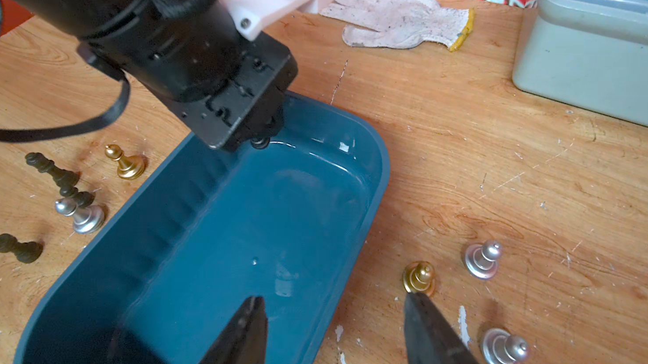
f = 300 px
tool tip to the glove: 0.389 m
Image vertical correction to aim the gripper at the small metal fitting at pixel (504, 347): down
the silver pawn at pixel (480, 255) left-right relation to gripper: right
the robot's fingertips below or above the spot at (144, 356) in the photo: above
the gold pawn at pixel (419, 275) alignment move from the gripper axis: 0.057 m to the right / 0.083 m down
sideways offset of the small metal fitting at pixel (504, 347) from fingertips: 0.111 m to the right
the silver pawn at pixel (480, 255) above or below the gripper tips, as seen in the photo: above
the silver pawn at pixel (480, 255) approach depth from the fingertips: 0.108 m
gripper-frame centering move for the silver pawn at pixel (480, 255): 0.112 m to the right / 0.090 m down
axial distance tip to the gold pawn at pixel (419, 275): 0.084 m
